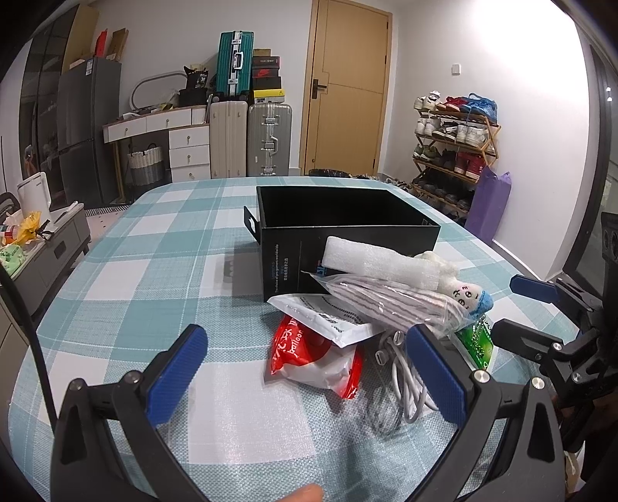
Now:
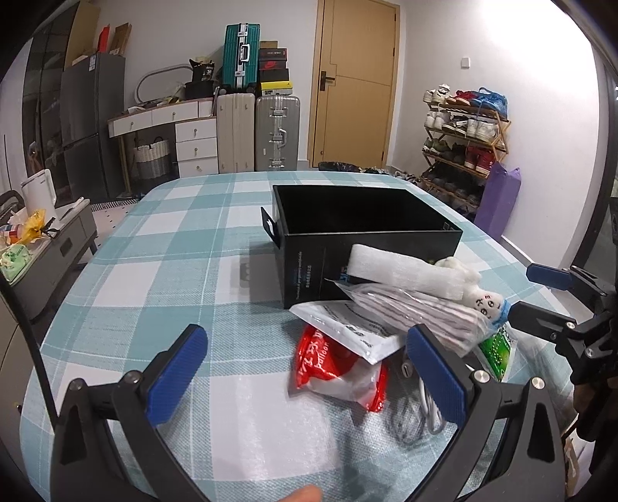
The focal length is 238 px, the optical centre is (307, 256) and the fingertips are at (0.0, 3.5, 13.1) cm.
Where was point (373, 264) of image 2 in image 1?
[346, 255]
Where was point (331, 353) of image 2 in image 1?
[305, 341]
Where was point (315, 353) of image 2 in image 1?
[288, 339]
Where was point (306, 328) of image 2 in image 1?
[283, 319]
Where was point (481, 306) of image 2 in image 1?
[459, 297]
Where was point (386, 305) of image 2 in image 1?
[359, 294]
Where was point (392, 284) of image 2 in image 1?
[364, 274]
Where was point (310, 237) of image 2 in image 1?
[286, 230]
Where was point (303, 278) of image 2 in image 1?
[280, 271]
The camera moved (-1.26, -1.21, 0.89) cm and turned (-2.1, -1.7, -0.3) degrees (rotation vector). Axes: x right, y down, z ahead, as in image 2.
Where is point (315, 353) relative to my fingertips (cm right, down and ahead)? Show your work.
Same point in image 1: (288, 339)
Lens distortion: too large to triangulate
Depth by eye ≈ 14.1 cm
Right of the camera ≈ 0.5 cm
Down from the camera ≈ 6.1 cm
From the fingertips = (right, down, depth) - fingertips = (0.5, 6.1, 14.1) - (0.0, 3.5, 13.1) = (0.5, 2.6, 1.0) cm
Would the fingertips close on that exact spot? no
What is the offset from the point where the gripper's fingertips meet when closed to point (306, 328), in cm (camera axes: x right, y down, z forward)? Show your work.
Same point in image 1: (283, 319)
Lens distortion: small
Without the rotation = (283, 319) rotated by (2.1, 1.7, 0.3) degrees = (290, 309)
Parallax in y = 309 - 328 = -19 px
Pixels from centre = 309 - 256 = 53 px
Depth = (focal length × move down - pixels from centre × move ahead) / parallax = (238 × (-1.21) - 53 × 0.89) / (-19) = (-287.98 - 47.17) / (-19) = -335.15 / (-19) = 17.6 cm
Right of the camera ≈ -0.1 cm
Down from the camera ≈ 5.5 cm
From the fingertips = (right, down, depth) - fingertips = (-0.1, 5.5, 17.6) - (0.0, 3.5, 13.1) = (-0.1, 2.0, 4.5) cm
Would the fingertips close on that exact spot? no
